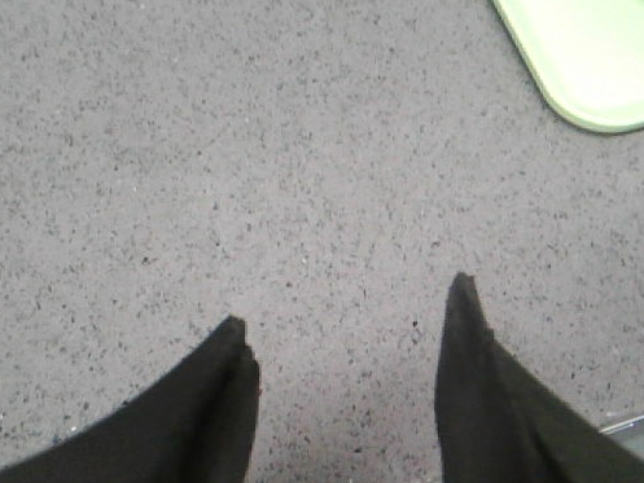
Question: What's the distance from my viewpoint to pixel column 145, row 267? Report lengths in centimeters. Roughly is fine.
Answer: 30

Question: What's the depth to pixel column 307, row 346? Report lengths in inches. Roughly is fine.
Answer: 11

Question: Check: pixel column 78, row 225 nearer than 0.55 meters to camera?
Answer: yes

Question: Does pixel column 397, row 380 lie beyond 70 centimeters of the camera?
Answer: no

